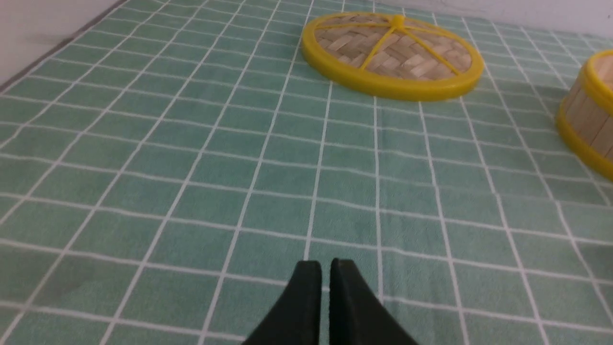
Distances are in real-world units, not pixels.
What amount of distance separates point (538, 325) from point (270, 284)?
0.16 metres

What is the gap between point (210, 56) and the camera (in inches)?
18.82

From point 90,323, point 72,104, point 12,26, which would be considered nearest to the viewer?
point 90,323

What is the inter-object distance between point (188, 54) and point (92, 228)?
0.26 meters

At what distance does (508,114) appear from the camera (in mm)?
458

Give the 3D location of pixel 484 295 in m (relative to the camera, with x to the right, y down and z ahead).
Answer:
(0.109, 0.073, 0.270)

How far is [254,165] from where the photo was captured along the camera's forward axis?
0.34 m

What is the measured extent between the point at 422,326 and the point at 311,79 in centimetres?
29.4

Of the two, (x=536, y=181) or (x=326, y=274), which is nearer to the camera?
(x=326, y=274)

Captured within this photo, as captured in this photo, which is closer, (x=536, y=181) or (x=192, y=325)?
(x=192, y=325)

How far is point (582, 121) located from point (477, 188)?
0.14m

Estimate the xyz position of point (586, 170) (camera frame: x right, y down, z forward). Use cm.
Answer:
(25.0, -0.7, 39.1)

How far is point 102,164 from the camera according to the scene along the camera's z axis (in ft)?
1.06

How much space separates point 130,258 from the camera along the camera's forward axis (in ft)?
0.86

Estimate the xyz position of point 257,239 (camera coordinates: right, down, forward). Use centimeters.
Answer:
(-3.4, 4.1, 28.3)

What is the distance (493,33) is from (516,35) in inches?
1.54

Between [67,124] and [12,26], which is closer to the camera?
[67,124]

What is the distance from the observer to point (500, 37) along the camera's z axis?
64.2 cm

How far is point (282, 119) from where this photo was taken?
15.65 inches

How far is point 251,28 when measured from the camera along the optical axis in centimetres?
55.2

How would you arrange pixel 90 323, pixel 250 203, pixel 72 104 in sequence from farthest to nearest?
pixel 72 104, pixel 250 203, pixel 90 323

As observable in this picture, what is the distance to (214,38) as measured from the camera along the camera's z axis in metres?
0.51

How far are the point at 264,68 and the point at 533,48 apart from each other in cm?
40.6
